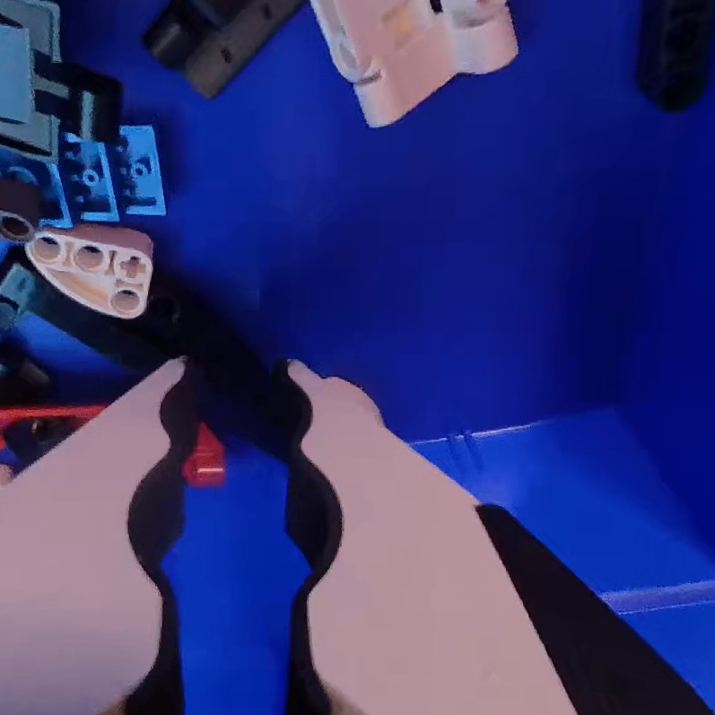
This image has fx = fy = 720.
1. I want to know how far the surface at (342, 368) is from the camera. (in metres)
0.168 metres from the camera.
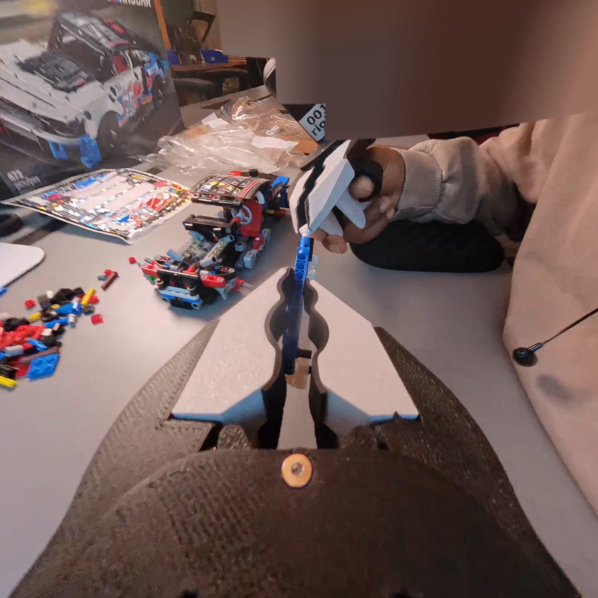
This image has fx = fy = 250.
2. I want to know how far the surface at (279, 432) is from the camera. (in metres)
0.167 metres from the camera.
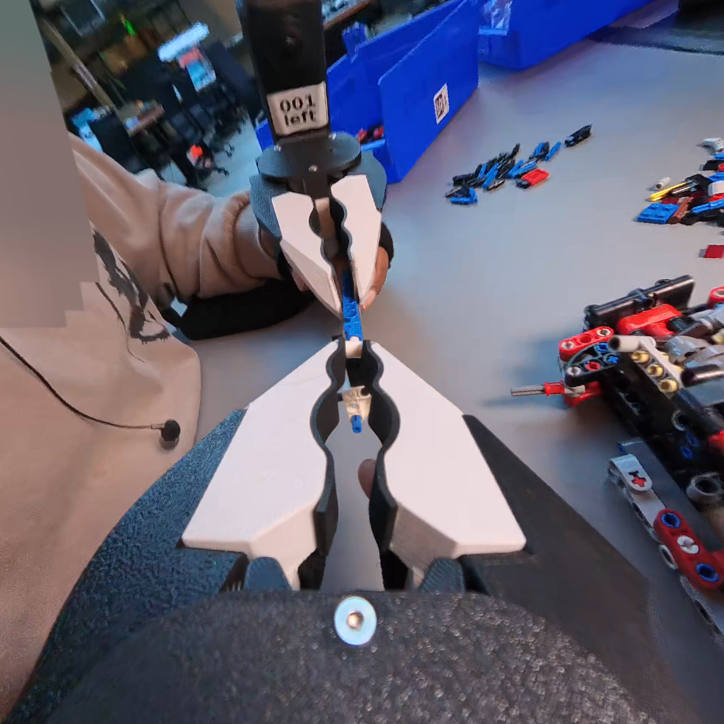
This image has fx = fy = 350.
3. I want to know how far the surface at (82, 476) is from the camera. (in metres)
0.201 metres from the camera.
